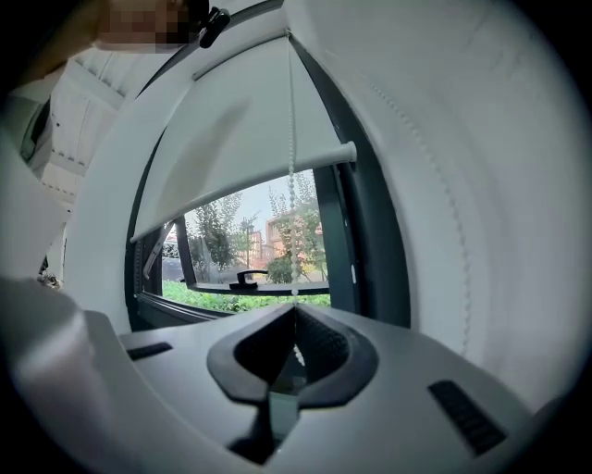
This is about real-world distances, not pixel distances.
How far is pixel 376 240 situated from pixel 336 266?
0.06 metres

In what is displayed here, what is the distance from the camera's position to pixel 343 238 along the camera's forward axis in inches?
6.79

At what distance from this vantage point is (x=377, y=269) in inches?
4.84

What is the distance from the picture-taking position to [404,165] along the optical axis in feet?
0.31

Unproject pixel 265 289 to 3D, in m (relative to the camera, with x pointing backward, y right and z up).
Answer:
(-0.452, -0.101, -0.189)

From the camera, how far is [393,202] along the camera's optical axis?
127 mm

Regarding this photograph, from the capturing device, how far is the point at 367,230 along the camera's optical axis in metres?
0.14

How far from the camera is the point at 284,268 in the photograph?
1.467 feet

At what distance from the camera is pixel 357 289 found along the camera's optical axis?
15.9cm

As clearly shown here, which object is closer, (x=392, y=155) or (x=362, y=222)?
(x=392, y=155)

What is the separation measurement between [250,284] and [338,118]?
0.51m

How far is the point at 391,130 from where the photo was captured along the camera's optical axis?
0.10 metres

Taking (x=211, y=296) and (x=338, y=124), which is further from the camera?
(x=211, y=296)

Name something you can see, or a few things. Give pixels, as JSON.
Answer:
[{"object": "bead chain", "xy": [293, 208]}, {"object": "dark window handle", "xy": [241, 277]}]

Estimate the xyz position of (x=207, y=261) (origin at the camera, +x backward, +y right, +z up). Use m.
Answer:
(-0.535, -0.377, -0.118)

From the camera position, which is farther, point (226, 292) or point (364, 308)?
point (226, 292)

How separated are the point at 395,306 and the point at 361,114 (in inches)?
9.33

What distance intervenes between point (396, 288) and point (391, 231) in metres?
0.06
